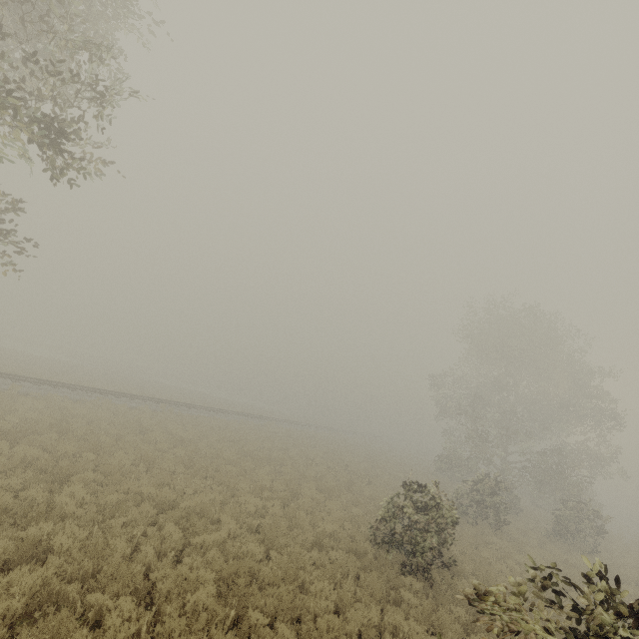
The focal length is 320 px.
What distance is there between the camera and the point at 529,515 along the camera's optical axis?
24938mm

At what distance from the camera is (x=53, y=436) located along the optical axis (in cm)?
1345

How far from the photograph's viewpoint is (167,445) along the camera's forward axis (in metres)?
16.3

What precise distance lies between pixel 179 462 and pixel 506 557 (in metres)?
15.2

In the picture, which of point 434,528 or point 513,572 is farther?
point 513,572

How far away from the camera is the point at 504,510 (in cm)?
1805

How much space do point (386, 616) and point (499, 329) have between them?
29.3 m

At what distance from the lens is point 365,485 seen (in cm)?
2062

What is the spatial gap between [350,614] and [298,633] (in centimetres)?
146

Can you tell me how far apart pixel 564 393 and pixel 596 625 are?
31522 mm

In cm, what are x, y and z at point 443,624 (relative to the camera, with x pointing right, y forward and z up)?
(307, 788, -753)

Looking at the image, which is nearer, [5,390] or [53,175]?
[53,175]

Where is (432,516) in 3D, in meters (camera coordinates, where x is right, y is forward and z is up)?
(3.70, 10.45, -6.45)

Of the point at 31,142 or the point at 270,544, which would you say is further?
the point at 270,544

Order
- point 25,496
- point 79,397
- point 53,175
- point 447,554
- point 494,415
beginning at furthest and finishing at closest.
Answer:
point 494,415 → point 79,397 → point 447,554 → point 25,496 → point 53,175

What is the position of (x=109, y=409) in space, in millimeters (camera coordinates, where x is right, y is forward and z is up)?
(-14647, 22266, -6297)

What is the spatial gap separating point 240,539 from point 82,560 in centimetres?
434

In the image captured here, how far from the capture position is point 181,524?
9.31 m

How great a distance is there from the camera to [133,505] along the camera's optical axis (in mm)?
9969

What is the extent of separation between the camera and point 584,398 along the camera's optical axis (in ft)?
87.8

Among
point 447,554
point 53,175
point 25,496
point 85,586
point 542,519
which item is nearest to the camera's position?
point 85,586

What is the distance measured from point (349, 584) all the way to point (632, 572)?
61.8ft

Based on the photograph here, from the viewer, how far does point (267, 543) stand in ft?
31.7
